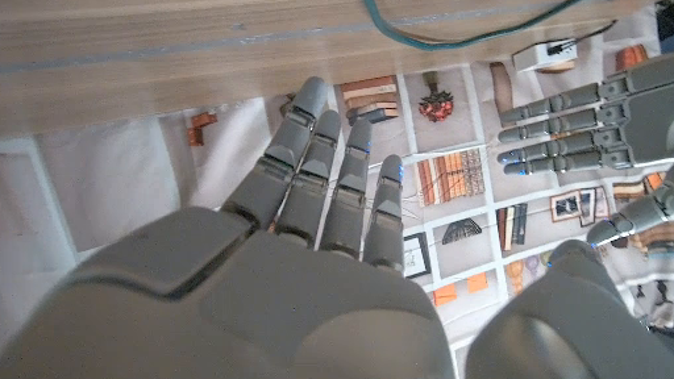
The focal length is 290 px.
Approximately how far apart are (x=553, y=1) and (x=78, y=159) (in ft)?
2.69

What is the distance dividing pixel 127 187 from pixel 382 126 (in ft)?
1.66

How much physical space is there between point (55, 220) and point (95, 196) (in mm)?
67

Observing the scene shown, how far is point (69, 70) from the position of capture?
12.90 inches

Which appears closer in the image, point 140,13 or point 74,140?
point 140,13

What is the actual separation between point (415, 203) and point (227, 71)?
46.4 cm

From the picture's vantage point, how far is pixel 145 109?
512mm

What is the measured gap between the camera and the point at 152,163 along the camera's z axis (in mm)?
574

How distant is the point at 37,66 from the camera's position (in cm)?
30.7

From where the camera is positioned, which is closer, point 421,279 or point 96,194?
point 96,194

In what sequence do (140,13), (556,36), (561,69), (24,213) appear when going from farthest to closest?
1. (561,69)
2. (556,36)
3. (24,213)
4. (140,13)

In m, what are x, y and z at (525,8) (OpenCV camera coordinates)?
(0.295, -0.261, 0.423)

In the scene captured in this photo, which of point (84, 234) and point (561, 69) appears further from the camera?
point (561, 69)

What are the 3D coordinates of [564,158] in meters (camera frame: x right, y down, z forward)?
(0.240, -0.030, 0.285)

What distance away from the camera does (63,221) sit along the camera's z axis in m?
0.56

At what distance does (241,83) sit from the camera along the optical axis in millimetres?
488

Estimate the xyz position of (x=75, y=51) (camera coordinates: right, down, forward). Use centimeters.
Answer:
(-24.0, -11.8, 29.4)

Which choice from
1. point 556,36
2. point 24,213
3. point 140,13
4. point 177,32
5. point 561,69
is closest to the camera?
point 140,13

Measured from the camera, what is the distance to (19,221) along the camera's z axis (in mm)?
542

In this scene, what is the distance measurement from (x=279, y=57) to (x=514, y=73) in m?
0.63

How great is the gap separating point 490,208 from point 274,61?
0.61 metres

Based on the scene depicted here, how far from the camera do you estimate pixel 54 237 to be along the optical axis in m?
0.55

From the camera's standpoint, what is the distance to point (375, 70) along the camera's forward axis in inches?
22.87
